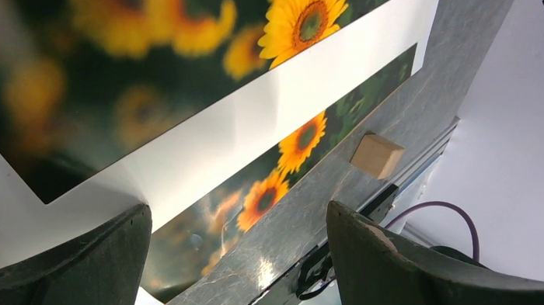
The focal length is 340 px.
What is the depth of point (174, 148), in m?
0.143
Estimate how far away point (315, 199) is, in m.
0.296
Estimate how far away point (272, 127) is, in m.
0.186
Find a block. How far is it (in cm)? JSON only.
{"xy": [378, 154], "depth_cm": 28.9}
